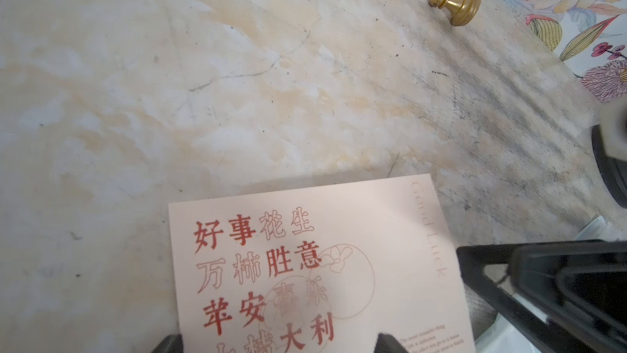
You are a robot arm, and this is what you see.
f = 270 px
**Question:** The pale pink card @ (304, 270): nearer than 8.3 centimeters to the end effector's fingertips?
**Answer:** Yep

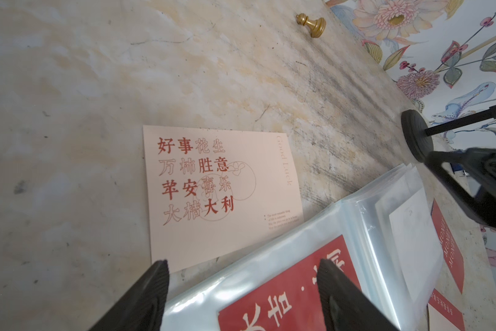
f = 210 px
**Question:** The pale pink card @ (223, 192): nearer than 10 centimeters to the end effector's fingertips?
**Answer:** Yep

